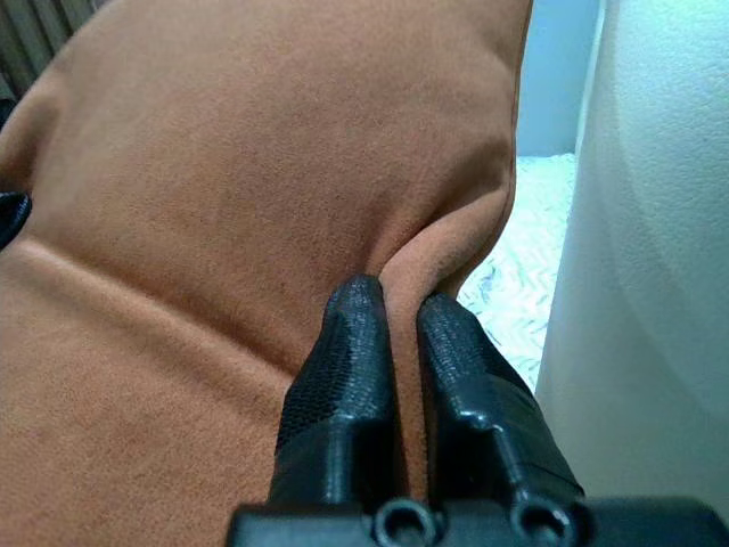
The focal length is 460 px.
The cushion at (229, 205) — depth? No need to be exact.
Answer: 11 cm.
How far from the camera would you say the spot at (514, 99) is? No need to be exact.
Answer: 13 cm.
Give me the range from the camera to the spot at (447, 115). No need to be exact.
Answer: 11 cm.
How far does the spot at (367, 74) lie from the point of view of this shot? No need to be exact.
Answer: 12 cm.
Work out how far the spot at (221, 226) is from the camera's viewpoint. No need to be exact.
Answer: 11 cm.
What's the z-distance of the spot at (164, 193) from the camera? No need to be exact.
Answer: 12 cm.
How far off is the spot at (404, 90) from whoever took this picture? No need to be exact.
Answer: 11 cm.
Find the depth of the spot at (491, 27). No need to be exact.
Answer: 13 cm.
